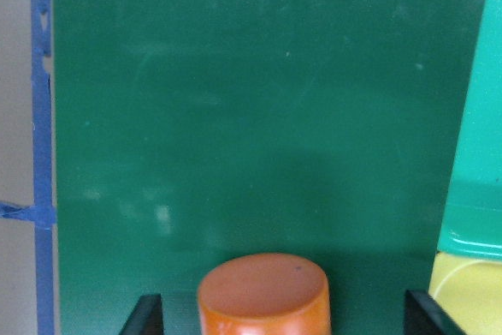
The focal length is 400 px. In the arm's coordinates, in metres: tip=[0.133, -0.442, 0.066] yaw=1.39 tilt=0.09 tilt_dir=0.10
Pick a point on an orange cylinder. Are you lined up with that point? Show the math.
Orange cylinder: at (263, 302)
Going straight down, the gripper lands at: (281, 303)
Offset right in the picture ≈ -0.008 m
Offset up in the picture ≈ 0.015 m
Picture right, in the arm's axes = (cos(yaw), sin(yaw)) = (cos(1.39), sin(1.39)) = (0.180, 0.984)
Picture up, in the arm's axes = (-sin(yaw), cos(yaw)) = (-0.984, 0.180)
Move = offset right × picture right + offset up × picture up = -0.008 × (0.180, 0.984) + 0.015 × (-0.984, 0.180) = (-0.016, -0.005) m
Goal = tip + move = (0.133, -0.442) + (-0.016, -0.005) = (0.117, -0.447) m
Length of the move = √((-0.016)² + (-0.005)²) = 0.017 m
Lined up (within 0.02 m)? 0.017 < 0.02, so yes
